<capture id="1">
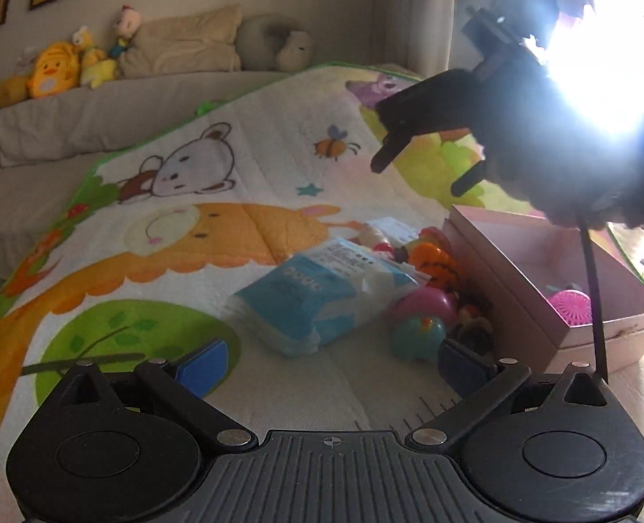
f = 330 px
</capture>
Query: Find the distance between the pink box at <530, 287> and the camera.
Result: 200 mm
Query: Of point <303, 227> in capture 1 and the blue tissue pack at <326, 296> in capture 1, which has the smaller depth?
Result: The blue tissue pack at <326, 296> in capture 1
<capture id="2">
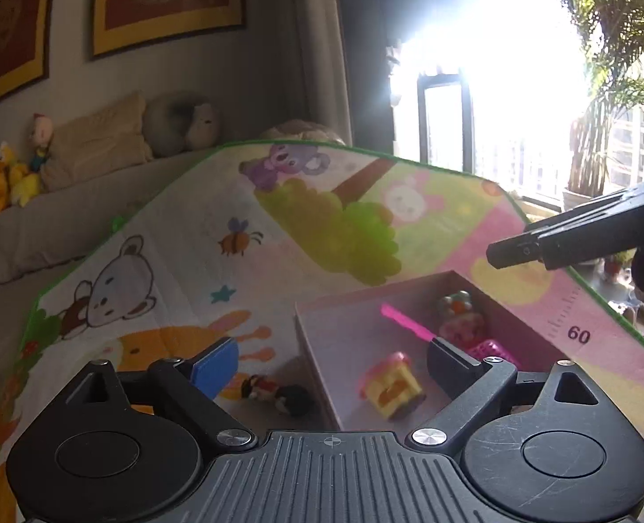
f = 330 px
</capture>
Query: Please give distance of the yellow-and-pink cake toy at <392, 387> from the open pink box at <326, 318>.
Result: 131 mm
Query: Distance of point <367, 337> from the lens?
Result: 361 mm
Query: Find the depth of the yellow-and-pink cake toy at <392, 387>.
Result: 235 mm
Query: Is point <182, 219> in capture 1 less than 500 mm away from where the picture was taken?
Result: Yes
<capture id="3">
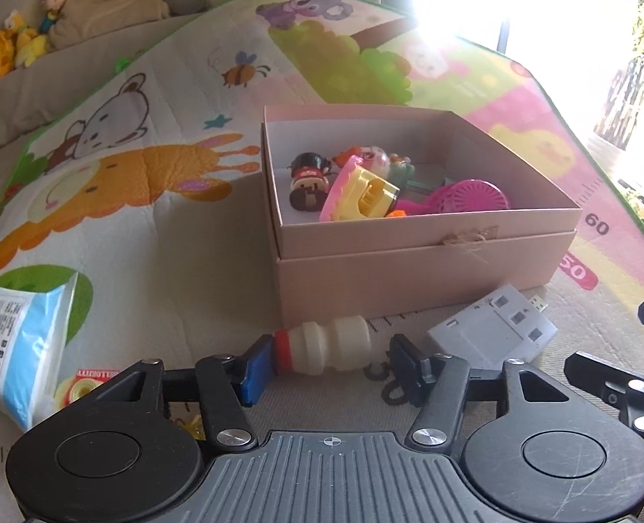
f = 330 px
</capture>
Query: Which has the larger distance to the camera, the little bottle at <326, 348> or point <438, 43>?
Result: Point <438, 43>
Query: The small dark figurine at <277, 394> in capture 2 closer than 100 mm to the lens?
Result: No
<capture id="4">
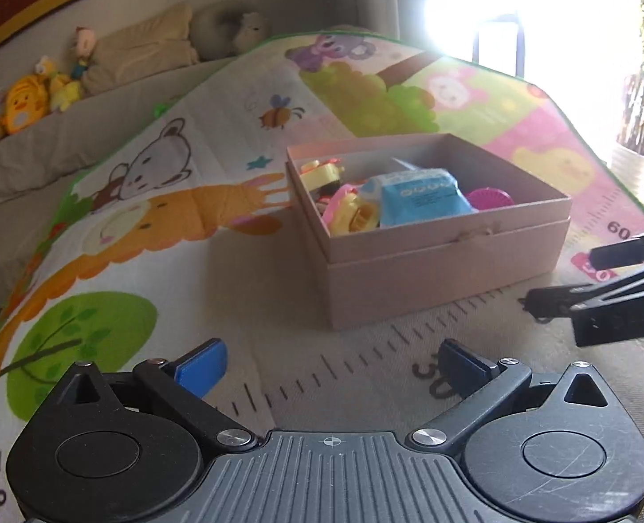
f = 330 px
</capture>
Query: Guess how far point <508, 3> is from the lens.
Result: 1571 mm
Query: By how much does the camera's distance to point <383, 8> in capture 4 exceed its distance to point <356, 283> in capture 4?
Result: 517 mm
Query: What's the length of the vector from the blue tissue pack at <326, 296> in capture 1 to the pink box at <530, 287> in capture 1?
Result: 144 mm
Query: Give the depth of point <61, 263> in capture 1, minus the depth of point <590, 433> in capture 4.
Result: 286 mm
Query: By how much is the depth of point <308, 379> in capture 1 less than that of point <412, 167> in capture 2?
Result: 375 mm
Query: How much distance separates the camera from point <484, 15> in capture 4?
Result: 2193 mm
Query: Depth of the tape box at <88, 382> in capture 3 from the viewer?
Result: 117 mm
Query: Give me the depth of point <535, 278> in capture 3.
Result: 196 mm
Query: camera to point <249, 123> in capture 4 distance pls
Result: 553 mm
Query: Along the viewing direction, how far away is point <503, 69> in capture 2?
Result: 1801 mm
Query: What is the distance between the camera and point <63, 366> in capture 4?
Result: 187 mm
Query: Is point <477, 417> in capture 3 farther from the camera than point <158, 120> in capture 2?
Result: No
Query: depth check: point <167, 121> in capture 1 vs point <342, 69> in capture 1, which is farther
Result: Point <167, 121> in capture 1
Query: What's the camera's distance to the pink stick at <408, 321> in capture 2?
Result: 365 mm
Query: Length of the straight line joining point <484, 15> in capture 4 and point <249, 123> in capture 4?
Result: 3098 mm
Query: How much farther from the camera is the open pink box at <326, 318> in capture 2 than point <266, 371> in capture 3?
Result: 233 mm
